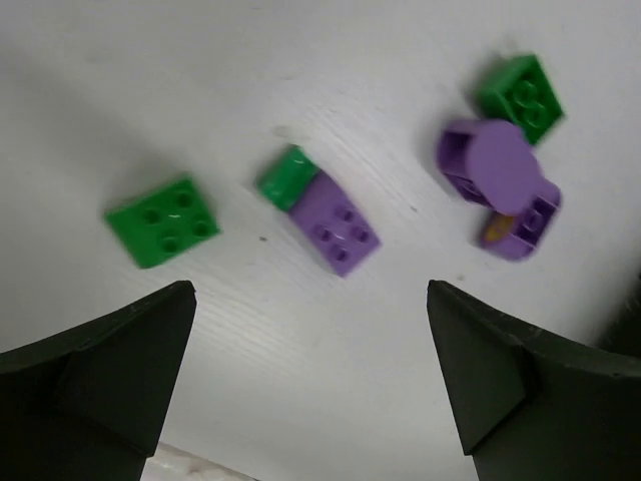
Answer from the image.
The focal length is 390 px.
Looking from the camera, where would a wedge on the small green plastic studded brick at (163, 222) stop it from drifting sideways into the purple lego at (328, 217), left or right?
right
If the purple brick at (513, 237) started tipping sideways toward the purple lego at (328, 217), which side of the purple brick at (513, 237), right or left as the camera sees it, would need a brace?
left
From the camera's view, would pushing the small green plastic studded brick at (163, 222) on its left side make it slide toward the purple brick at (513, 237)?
yes
